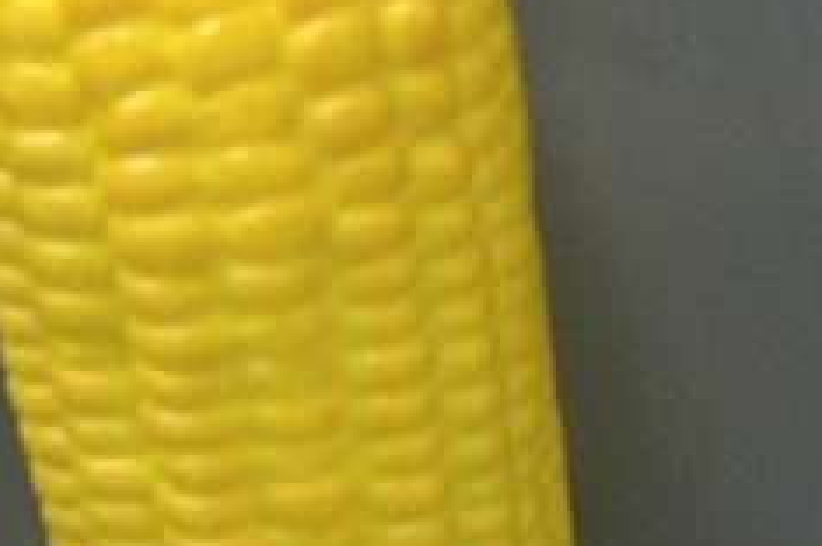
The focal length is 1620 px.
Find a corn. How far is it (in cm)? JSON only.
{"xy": [225, 54], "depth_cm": 12.0}
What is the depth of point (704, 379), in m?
0.177
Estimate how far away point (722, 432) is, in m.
0.179
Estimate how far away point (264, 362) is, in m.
0.125
